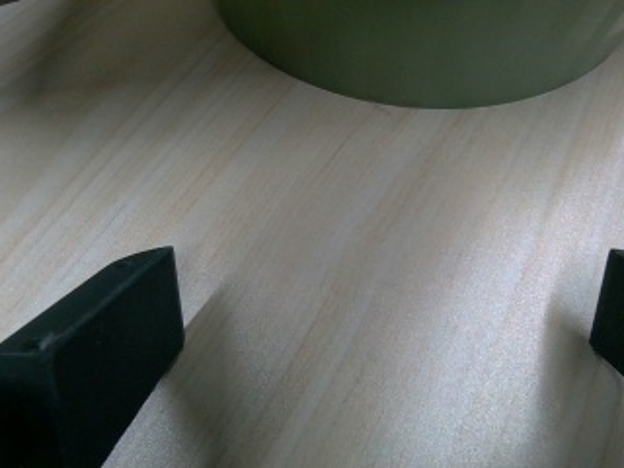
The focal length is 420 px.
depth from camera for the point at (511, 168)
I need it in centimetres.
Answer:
11.5 centimetres
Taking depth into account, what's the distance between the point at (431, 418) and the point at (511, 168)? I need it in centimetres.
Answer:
7.1 centimetres
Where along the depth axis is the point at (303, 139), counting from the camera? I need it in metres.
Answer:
0.124 metres
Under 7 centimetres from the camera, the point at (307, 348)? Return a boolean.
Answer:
false
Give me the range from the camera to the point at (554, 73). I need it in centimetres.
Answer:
11.6 centimetres
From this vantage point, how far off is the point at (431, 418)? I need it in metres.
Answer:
0.089 metres
